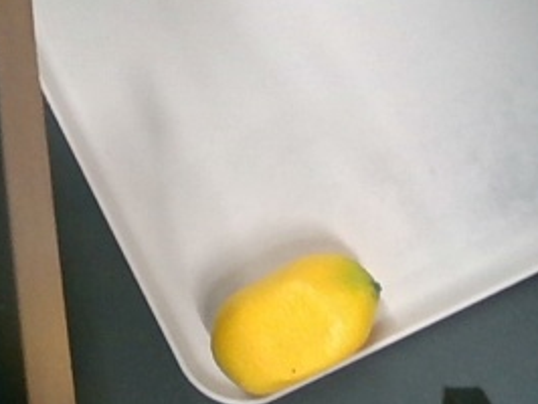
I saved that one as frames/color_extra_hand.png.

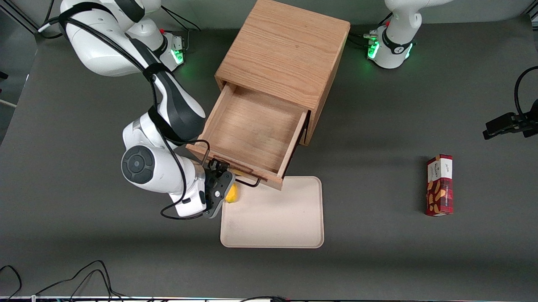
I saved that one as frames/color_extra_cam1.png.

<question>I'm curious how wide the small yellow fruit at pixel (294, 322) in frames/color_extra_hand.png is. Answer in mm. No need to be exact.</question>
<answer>51</answer>
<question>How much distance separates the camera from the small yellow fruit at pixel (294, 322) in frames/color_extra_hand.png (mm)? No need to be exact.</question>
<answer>351</answer>
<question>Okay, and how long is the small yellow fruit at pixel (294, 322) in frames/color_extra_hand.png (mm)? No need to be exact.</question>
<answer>81</answer>
